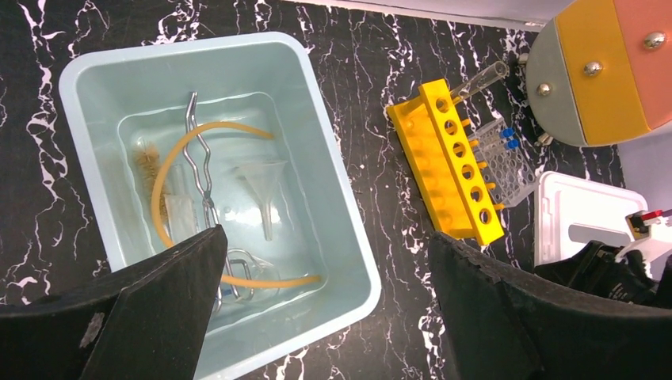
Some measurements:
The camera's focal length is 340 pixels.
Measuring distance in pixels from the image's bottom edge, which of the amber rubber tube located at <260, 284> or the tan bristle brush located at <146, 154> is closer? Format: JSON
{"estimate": "the amber rubber tube"}

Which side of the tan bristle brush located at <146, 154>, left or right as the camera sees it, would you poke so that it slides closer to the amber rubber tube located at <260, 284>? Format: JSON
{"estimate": "left"}

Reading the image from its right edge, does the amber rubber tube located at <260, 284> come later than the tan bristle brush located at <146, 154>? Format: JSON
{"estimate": "no"}

